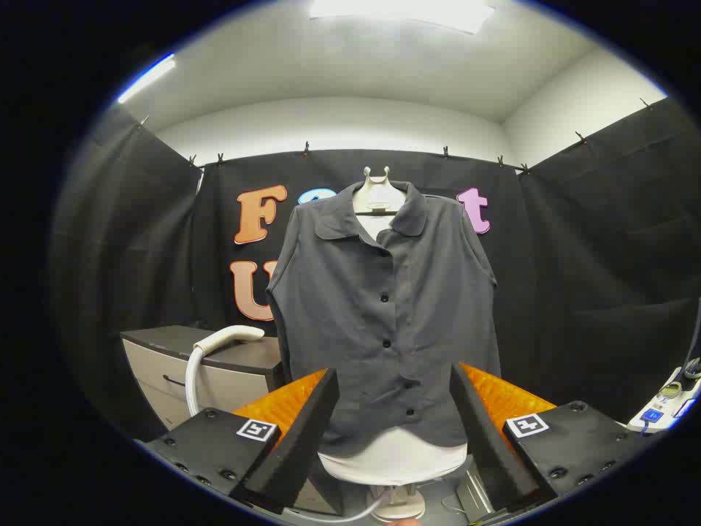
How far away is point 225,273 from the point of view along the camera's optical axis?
1147 millimetres

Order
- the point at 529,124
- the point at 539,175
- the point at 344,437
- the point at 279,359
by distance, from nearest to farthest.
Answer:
the point at 344,437, the point at 279,359, the point at 539,175, the point at 529,124

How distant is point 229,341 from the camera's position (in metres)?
0.56

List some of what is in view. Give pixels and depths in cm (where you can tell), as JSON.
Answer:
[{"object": "dark grey sleeveless buttoned shirt", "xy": [384, 314], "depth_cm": 43.2}, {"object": "white mannequin torso", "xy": [391, 456]}]

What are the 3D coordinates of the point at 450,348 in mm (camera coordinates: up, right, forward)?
(-188, 186, 400)

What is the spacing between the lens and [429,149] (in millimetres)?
1282

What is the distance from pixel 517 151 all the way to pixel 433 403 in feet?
8.82

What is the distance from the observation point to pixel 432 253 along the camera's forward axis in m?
0.47

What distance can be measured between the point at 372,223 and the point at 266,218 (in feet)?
2.76

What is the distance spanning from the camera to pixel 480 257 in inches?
17.00

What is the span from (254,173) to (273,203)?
0.29 meters

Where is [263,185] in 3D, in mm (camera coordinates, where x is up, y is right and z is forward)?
(487, -498, 1202)

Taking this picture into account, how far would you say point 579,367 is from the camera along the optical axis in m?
0.64

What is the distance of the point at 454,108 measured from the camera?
196.1 cm

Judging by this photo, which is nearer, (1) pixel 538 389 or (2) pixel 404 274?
(2) pixel 404 274

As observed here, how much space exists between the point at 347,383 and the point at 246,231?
1.03 meters

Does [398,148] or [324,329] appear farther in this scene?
[398,148]

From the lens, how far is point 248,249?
45.29 inches
